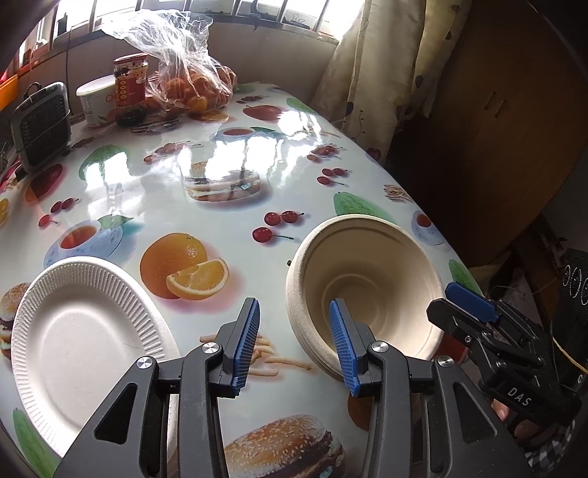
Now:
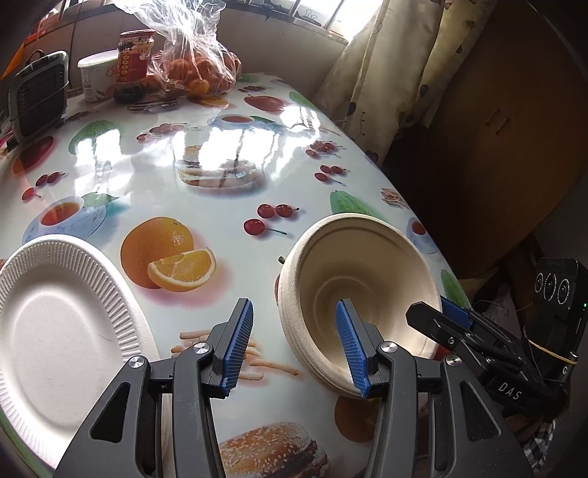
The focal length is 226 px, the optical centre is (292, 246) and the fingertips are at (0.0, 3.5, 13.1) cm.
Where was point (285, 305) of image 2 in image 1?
[291, 304]
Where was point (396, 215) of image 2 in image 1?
[399, 210]
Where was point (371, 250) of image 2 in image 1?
[373, 248]
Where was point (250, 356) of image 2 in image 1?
[264, 354]
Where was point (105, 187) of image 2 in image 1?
[119, 209]
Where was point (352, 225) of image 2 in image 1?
[352, 226]
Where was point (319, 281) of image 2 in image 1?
[326, 280]
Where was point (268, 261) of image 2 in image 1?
[277, 266]
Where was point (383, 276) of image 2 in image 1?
[387, 272]
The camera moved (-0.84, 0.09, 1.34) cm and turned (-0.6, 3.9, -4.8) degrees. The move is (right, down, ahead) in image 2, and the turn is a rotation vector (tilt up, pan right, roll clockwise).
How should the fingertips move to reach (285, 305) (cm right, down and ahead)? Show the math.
In image 1: (291, 304)
Lens distortion: small
Without the rotation = (291, 304) rotated by (0.6, -3.9, 4.8) degrees = (271, 301)
Shift in x = 271 - 285 = -14 px
Pixels from centre = 271 - 292 = -21 px
Depth = (focal length * move right - pixels from centre * move ahead) / shift = (226 * (-0.84) - (-21) * 1.34) / (-14) = (-189.84 - (-28.14)) / (-14) = -161.7 / (-14) = 11.5 cm
Right of the camera = (x - centre x) * depth / focal length = (285 - 292) * 11.5 / 226 = -0.4 cm
Down from the camera = (y - centre y) * depth / focal length = (305 - 246) * 11.5 / 226 = 3.0 cm
From the fingertips = (right, down, depth) - fingertips = (-0.4, 3.0, 11.5) - (0.0, 3.5, 13.1) = (-0.4, -0.5, -1.6) cm
Between the fingers? yes
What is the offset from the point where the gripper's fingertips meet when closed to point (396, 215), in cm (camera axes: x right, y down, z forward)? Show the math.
In image 1: (399, 210)
Lens distortion: too large to triangulate
Depth by eye ~ 31.3 cm
Right of the camera ~ 15.7 cm
Down from the camera ~ -4.6 cm
From the fingertips = (right, down, depth) - fingertips = (15.7, -4.6, 31.3) - (0.0, 3.5, 13.1) = (15.7, -8.1, 18.2) cm
Between the fingers? no
